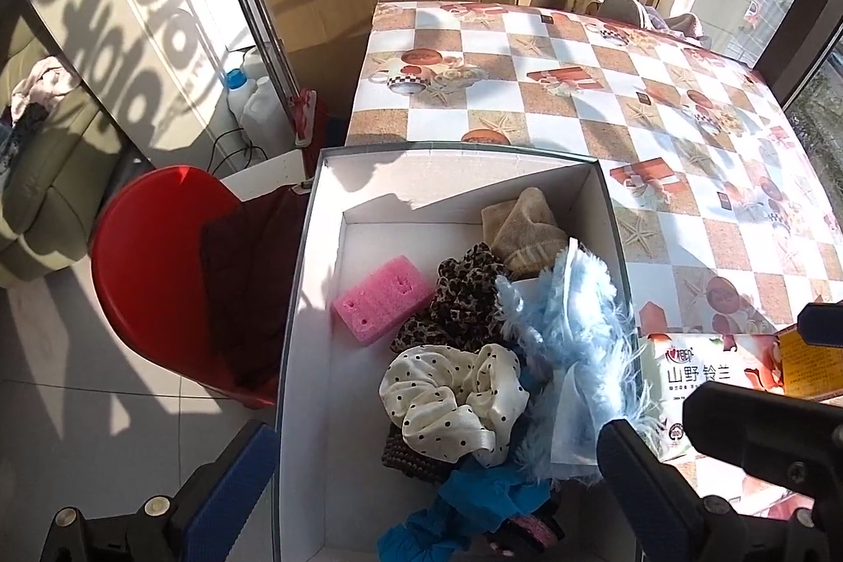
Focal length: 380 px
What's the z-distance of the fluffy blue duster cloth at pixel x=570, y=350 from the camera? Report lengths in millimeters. 197 mm.
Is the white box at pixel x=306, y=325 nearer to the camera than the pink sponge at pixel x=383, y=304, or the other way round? The white box.
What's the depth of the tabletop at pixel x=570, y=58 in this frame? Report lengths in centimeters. 43.0 cm.
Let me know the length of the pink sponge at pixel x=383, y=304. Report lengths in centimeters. 7.2 cm.
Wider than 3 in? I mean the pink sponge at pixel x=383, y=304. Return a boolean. False
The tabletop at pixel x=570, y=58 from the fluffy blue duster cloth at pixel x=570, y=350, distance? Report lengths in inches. 18.3 in.
